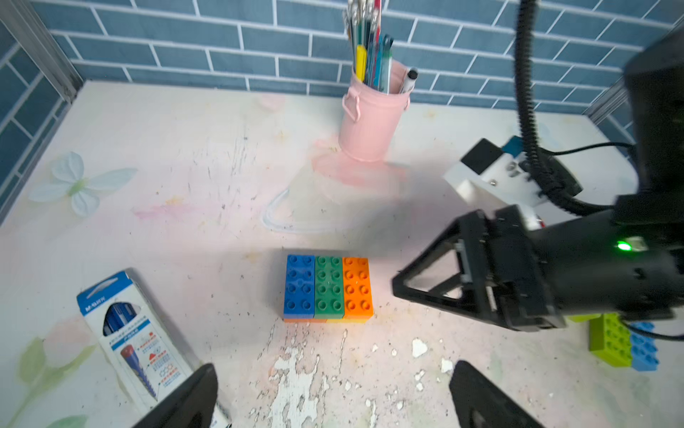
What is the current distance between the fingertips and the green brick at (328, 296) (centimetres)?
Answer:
roughly 16.9 cm
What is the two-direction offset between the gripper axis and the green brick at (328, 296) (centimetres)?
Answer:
left: 0.6 cm, down: 9.3 cm
